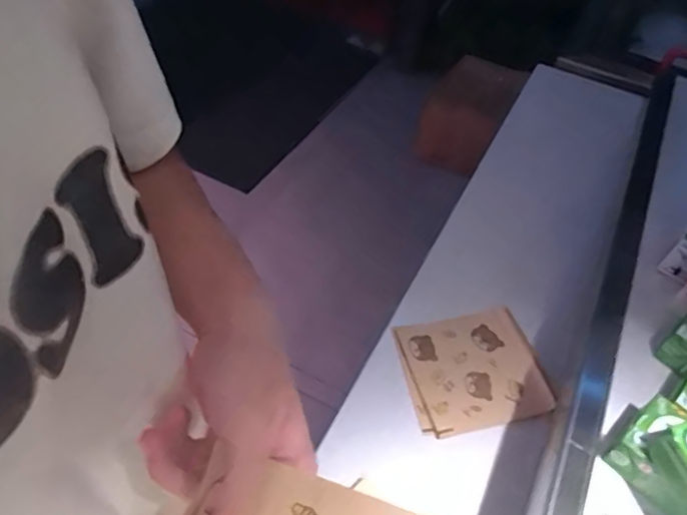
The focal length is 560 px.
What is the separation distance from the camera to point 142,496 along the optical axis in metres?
0.295

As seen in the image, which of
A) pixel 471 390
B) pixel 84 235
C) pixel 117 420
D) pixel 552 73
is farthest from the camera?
pixel 552 73

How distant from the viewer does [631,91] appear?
3.698ft

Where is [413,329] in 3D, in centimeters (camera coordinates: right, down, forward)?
(8.6, 8.8, 69.3)

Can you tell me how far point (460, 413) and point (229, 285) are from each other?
1.280 ft

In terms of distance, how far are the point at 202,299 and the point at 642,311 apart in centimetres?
49.8

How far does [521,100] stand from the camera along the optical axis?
1.283 metres

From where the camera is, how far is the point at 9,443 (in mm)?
227

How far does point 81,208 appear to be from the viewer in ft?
0.809

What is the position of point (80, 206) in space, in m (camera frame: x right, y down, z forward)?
(-0.115, -0.022, 0.246)

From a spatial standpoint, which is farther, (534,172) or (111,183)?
(534,172)

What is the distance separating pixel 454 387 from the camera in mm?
638

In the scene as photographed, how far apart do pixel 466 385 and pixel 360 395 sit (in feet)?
0.400

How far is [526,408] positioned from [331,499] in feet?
1.394

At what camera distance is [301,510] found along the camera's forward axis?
26.4 centimetres

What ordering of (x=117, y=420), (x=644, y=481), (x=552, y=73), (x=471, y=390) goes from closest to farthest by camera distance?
(x=117, y=420) < (x=644, y=481) < (x=471, y=390) < (x=552, y=73)

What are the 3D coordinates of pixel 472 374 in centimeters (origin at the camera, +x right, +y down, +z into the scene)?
(14.9, 13.5, 65.1)

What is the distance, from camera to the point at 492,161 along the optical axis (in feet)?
4.484

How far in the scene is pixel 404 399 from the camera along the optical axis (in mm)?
629

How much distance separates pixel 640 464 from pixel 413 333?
29.4 centimetres

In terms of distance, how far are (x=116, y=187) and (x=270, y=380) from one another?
11.6 centimetres

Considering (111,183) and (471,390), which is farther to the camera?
(471,390)

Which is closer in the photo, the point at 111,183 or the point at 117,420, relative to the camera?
the point at 111,183
